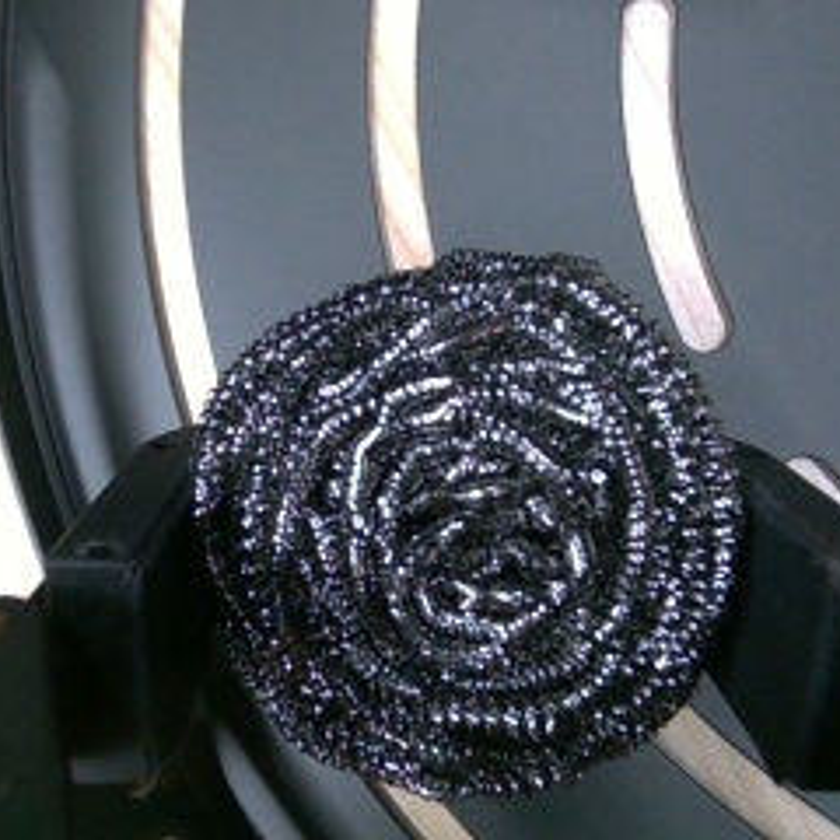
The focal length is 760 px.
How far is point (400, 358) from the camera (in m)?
0.063
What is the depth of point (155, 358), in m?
0.132
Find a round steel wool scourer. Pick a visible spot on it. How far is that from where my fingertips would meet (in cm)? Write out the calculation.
Where the fingertips would meet: at (429, 463), depth: about 11.2 cm
Round steel wool scourer: at (470, 502), depth: about 6.1 cm
Ahead = object depth - fingertip depth = 6.1 - 11.2 = -5.1 cm
Right of the fingertips: about -0.1 cm
Down from the fingertips: about 0.0 cm
Distance = sqrt(ahead^2 + right^2 + down^2) = sqrt((-5.1)^2 + (-0.1)^2 + 0.0^2) = 5.1 cm
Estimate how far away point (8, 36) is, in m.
0.128
